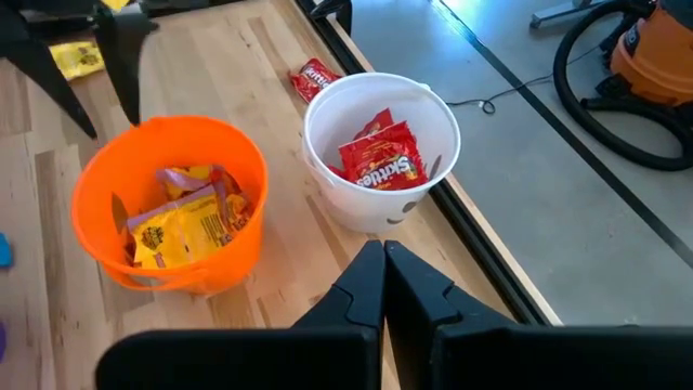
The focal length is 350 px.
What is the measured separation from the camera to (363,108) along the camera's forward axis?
391 millimetres

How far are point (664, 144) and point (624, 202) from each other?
50.3 cm

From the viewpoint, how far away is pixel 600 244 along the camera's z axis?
1418mm

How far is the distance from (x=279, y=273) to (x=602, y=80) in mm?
2238

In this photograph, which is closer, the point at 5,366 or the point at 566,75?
the point at 5,366

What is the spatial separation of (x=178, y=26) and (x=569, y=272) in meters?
1.47

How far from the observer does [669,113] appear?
5.859 ft

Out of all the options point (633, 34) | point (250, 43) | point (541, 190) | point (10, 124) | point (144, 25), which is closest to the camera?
point (144, 25)

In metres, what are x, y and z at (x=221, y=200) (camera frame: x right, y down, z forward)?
(-0.123, 0.006, 0.328)

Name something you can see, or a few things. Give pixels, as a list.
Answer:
- orange cup (168, 200)

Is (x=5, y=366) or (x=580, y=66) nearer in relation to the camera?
(x=5, y=366)

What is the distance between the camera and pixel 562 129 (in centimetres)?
173.3

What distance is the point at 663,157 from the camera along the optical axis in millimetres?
1643

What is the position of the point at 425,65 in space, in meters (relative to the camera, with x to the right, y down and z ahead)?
(0.386, -0.696, 1.890)

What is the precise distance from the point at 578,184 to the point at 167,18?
5.471ft

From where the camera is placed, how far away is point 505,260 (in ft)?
1.25

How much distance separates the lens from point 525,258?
1.35m

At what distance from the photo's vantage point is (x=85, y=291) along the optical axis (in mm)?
337
